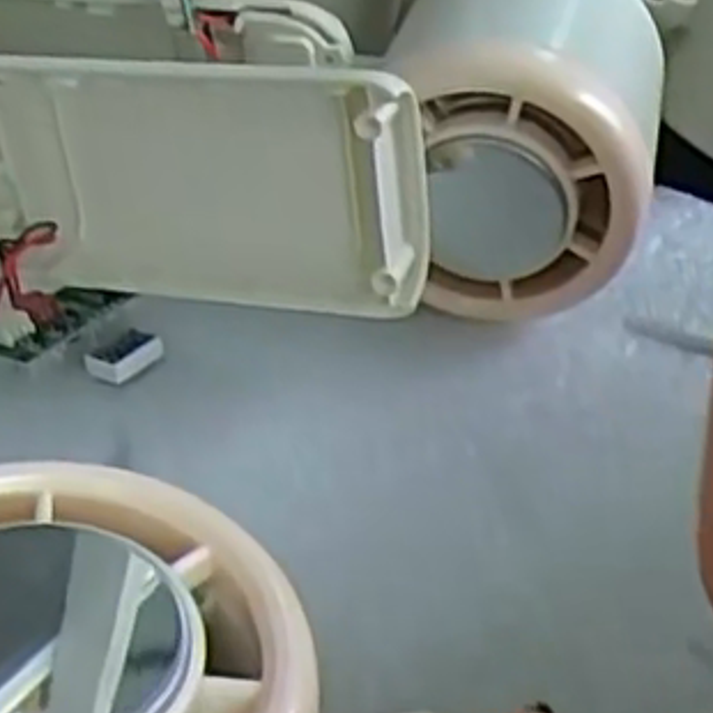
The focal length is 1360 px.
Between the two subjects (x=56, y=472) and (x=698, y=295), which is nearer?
(x=56, y=472)

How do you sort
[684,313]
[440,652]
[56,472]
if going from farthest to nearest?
1. [684,313]
2. [440,652]
3. [56,472]

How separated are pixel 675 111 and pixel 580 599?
13.2cm

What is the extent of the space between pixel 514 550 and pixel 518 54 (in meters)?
0.084

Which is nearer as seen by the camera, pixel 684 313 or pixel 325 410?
pixel 325 410

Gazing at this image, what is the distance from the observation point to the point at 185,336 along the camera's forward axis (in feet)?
0.839

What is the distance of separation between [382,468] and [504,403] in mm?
28

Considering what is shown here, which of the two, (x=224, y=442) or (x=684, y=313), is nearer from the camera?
(x=224, y=442)

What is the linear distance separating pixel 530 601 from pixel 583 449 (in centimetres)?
3.7

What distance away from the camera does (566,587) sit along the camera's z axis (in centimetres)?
21.6

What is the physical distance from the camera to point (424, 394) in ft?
0.812

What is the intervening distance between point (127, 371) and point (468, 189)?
2.88 inches

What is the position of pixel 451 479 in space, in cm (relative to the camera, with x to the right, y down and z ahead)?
(1.6, 2.1, 23.2)

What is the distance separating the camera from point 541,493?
0.231 m

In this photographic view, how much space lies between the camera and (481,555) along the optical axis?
22.0cm

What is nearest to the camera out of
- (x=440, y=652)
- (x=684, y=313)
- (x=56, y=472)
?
(x=56, y=472)

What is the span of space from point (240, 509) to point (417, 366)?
0.156ft

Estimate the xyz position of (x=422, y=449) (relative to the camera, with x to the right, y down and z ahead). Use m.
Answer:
(0.011, 0.016, 0.237)

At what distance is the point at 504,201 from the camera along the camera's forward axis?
0.857 feet

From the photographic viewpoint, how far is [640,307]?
0.269 metres

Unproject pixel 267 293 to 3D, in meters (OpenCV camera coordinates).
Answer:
(-0.015, -0.011, 0.236)

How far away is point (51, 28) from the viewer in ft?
0.898

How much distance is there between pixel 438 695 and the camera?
19.9cm
